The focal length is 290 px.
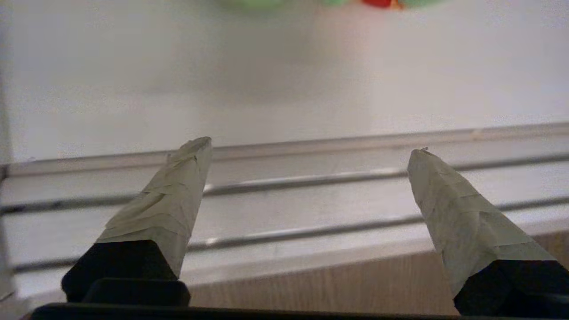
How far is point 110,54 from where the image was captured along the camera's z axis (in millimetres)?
165

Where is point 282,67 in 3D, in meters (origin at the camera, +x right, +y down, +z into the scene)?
(-0.001, -0.061, 0.183)

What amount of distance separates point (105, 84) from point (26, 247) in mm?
106

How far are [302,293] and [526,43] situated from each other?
273 mm

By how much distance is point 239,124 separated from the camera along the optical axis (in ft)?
0.601

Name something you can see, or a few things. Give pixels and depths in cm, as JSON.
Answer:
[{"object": "floor track", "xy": [284, 208], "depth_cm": 18.9}]

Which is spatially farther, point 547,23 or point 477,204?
point 547,23

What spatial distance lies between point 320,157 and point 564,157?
0.202m

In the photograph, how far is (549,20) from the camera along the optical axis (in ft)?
0.700

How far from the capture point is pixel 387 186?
19.8cm

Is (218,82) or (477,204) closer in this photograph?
(477,204)

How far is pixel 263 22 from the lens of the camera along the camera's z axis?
6.98 inches

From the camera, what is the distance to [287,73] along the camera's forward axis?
184 mm

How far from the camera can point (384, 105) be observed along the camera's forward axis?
19.9 centimetres

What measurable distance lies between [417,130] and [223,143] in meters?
0.137

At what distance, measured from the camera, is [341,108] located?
19.3 centimetres

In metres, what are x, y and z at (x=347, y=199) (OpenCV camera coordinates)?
(0.042, 0.024, 0.193)

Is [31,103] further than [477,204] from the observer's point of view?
Yes
